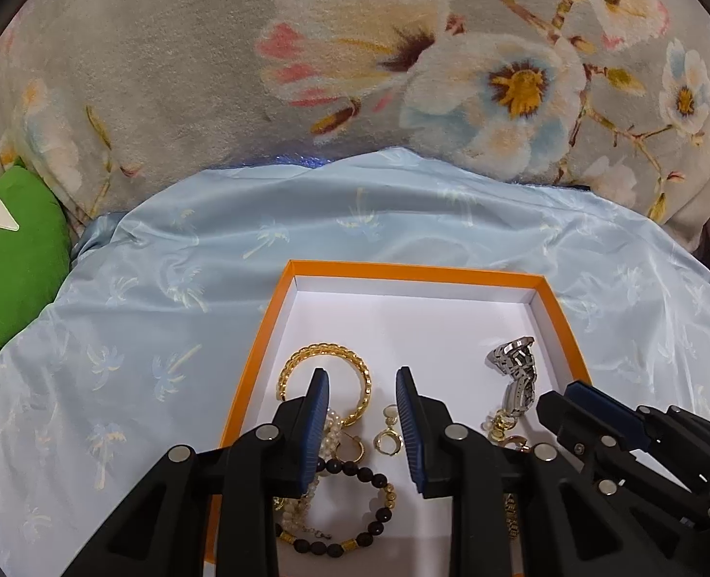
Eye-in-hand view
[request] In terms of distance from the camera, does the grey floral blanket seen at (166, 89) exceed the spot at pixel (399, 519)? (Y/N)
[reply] Y
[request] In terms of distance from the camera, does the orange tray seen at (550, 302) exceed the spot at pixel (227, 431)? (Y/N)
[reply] Y
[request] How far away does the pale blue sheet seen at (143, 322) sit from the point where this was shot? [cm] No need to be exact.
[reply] 21 centimeters
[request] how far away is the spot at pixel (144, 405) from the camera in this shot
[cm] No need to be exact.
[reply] 16 centimeters
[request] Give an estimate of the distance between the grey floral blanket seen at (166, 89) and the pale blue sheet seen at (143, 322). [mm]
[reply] 237 millimeters
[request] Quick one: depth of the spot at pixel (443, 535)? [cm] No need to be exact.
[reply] 11 centimeters
